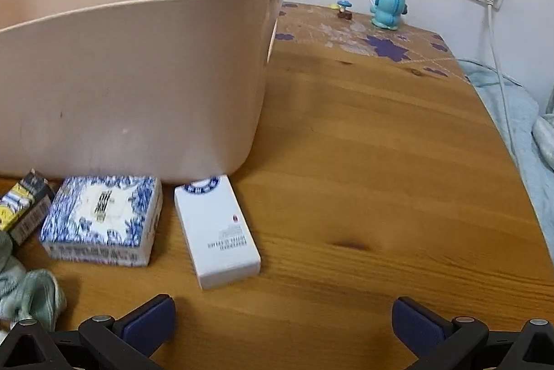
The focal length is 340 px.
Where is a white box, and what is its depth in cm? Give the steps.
Location: (219, 240)
Endpoints: (185, 241), (245, 221)
Apparent size = sqrt((245 - 185)^2 + (241 - 221)^2) = 63 px
Physical size: about 3.2 cm
Distance = focal length * physical size / apparent size = 340 * 3.2 / 63 = 17.3 cm
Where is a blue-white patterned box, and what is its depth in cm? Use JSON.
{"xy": [103, 220], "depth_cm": 15.4}
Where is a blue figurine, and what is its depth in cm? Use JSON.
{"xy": [391, 6], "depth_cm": 40.5}
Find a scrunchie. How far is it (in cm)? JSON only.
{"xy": [22, 287], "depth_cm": 12.0}
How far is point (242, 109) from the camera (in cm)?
16.4
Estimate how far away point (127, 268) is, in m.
0.16
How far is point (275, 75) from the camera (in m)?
0.30
